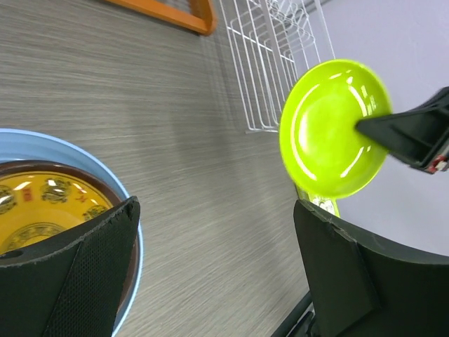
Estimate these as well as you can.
Operator: Would shoving the light blue plate at <19, 144> rightward bring it closer to the middle of the picture?
Robot: Yes.
Operator: Would the test x > width / 2 evaluate to true for the lime green plate at <331, 161>?
Robot: Yes.
